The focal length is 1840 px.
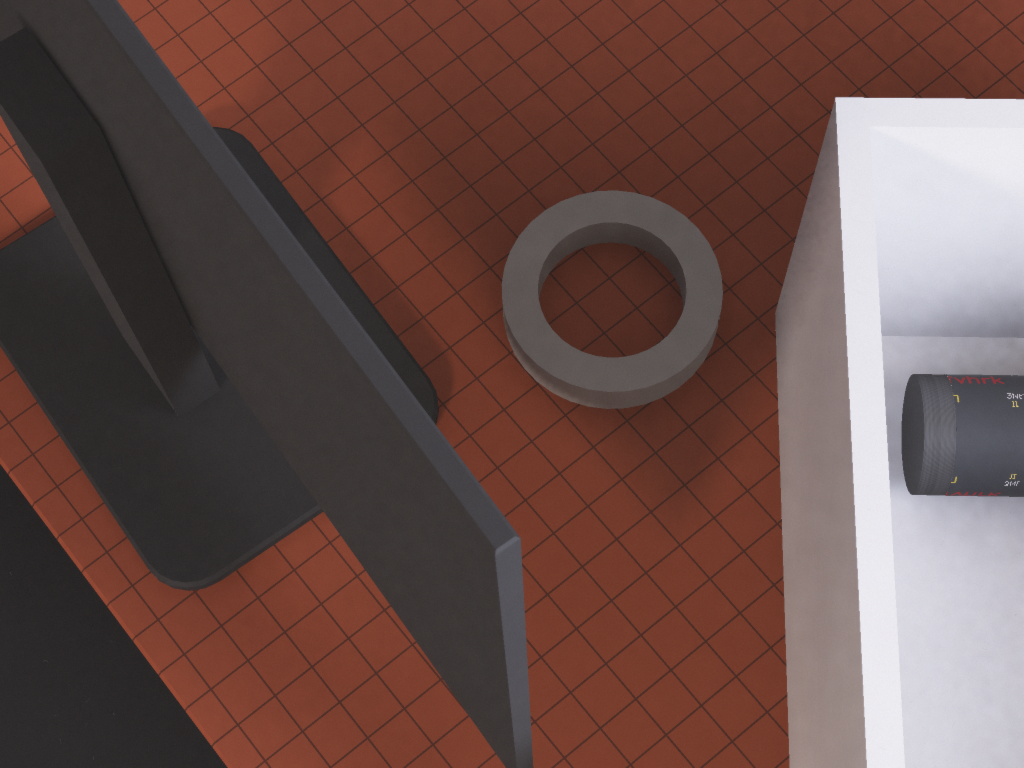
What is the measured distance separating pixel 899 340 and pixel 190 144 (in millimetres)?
527

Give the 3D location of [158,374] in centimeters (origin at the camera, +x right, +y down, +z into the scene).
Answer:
(-17.0, -0.5, 88.3)

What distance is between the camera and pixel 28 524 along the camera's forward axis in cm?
171.0

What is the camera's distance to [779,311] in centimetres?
94.2

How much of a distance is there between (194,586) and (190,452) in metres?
0.069

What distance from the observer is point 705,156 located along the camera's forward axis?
0.996 m

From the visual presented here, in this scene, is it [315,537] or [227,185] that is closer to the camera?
[227,185]

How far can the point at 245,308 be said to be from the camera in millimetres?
633

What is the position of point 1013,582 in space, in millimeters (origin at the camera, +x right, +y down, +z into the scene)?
(246, 97, 903)

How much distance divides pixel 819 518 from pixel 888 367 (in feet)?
0.602

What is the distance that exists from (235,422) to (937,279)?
355 mm

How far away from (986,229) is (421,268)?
29.8 cm

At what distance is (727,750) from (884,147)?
300mm

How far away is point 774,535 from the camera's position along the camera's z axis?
91.7 centimetres

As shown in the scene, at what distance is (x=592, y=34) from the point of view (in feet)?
3.364

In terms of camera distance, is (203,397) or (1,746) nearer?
(203,397)

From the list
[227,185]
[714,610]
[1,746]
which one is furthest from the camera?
[1,746]

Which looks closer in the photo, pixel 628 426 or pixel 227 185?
pixel 227 185

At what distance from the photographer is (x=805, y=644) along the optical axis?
825mm

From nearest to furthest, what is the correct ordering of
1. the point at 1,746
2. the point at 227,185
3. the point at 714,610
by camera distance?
the point at 227,185 → the point at 714,610 → the point at 1,746

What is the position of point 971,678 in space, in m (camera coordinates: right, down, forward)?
(0.221, 0.142, 0.886)

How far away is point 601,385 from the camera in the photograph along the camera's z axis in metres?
0.922

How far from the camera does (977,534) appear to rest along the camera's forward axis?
2.992ft
